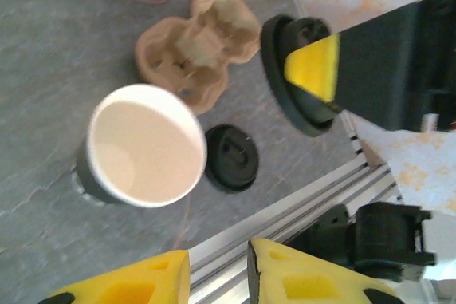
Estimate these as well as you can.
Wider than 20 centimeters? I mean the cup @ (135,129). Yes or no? no
